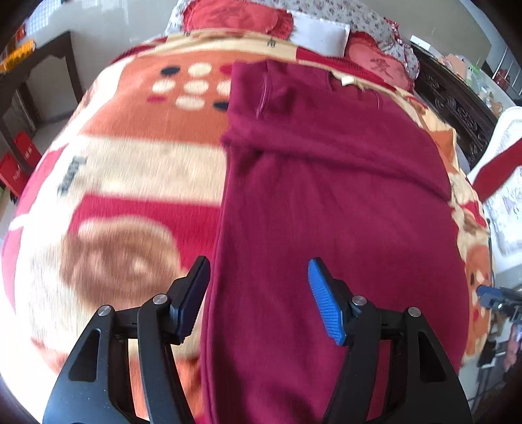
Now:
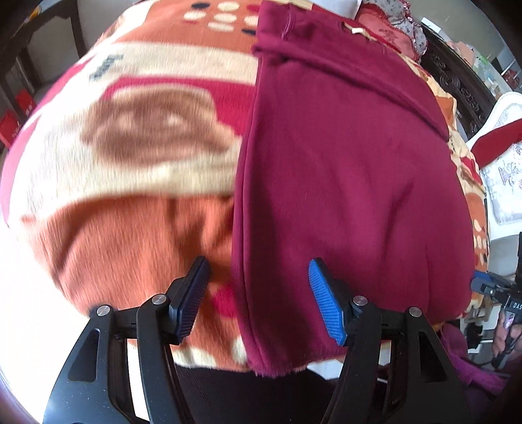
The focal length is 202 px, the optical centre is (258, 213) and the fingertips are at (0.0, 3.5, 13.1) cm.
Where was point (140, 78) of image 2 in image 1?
[103, 198]
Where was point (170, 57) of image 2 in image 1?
[132, 164]
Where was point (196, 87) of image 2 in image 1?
[156, 223]
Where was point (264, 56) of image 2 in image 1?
[233, 155]
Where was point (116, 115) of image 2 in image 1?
[86, 255]
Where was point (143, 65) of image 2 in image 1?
[105, 177]
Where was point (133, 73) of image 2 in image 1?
[96, 189]
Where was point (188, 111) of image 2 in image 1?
[151, 254]
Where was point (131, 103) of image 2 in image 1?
[97, 242]
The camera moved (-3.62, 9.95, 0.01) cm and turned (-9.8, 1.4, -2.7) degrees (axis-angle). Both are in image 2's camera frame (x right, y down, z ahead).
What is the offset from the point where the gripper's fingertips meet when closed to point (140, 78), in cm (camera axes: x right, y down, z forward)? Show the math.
Same point in image 1: (103, 198)
Lens distortion: too large to triangulate
Depth by eye ≈ 15.7 cm
Right of the camera ≈ -13.1 cm
Down from the camera ≈ -15.0 cm
From the fingertips = (right, down, depth) - fingertips = (-13.1, -15.0, 15.7) - (0.0, 3.5, 13.1) = (-13.1, -18.5, 2.6) cm
Would the fingertips close on that exact spot? no
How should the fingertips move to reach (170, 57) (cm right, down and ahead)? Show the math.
Same point in image 1: (132, 164)
Lens distortion: too large to triangulate
Depth by eye ≈ 17.8 cm
Right of the camera ≈ -11.0 cm
Down from the camera ≈ -19.5 cm
From the fingertips = (right, down, depth) - fingertips = (-11.0, -19.5, 17.8) - (0.0, 3.5, 13.1) = (-11.0, -23.0, 4.7) cm
Would the fingertips close on that exact spot? no
